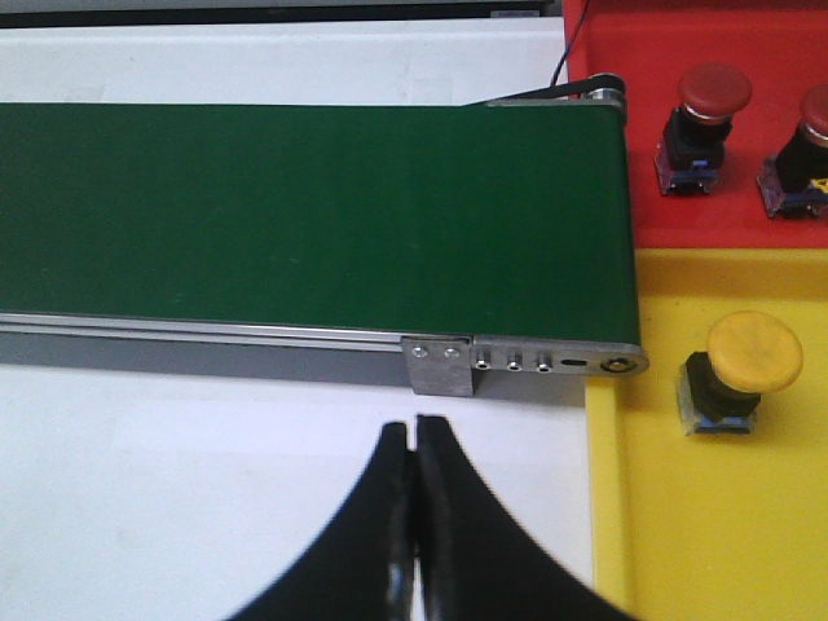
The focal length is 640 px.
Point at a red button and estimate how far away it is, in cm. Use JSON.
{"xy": [714, 89], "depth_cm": 34.8}
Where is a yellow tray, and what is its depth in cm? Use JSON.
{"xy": [712, 527], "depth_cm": 31.0}
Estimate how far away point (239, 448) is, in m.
0.36
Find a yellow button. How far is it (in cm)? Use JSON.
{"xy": [754, 352], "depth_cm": 27.3}
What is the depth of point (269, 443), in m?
0.36
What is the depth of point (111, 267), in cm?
33.8
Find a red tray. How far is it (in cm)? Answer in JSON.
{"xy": [644, 42], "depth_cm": 48.3}
